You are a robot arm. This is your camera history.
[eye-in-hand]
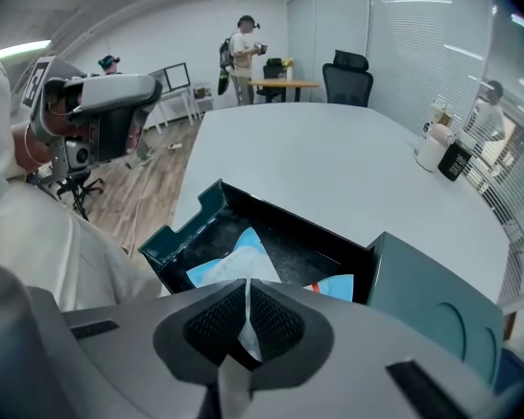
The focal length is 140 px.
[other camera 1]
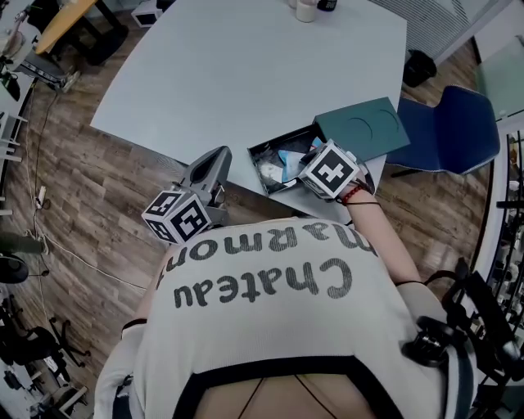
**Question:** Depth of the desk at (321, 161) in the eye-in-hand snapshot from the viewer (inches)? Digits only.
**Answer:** 11.4

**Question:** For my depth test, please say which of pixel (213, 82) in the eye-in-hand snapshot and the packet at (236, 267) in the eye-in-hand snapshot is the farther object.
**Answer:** pixel (213, 82) in the eye-in-hand snapshot

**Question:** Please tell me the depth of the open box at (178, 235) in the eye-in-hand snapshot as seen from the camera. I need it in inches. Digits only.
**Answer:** 6.0

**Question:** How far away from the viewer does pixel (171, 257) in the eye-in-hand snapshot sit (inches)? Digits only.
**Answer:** 6.0

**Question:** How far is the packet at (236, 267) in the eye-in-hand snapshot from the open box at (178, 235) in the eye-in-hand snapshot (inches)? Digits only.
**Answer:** 3.4

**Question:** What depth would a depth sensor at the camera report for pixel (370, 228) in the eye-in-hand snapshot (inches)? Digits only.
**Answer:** 7.5

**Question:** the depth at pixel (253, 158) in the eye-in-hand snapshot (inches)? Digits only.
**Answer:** 11.6

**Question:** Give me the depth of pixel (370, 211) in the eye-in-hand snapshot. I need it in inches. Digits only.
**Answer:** 8.2

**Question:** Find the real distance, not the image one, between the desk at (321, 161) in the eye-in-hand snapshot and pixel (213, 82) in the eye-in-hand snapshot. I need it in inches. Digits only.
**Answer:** 141.2

